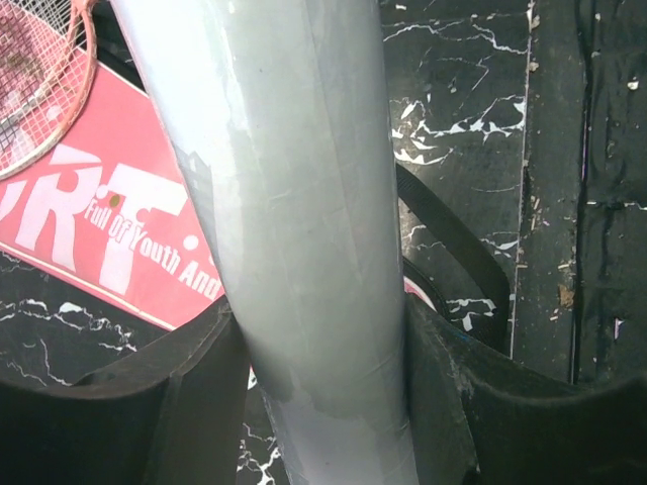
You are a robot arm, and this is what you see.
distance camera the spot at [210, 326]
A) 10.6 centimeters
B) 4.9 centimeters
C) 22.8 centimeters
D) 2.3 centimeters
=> A) 10.6 centimeters
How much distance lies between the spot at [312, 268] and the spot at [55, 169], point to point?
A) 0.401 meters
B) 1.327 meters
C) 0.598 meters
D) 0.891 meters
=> A) 0.401 meters
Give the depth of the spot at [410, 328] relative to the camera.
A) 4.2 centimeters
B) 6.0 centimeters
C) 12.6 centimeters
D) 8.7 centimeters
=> C) 12.6 centimeters
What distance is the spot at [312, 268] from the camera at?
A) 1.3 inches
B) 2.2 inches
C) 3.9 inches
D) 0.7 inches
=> C) 3.9 inches
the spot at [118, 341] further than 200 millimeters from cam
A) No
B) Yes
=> B) Yes
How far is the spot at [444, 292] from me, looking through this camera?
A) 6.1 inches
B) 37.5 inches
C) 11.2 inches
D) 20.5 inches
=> C) 11.2 inches
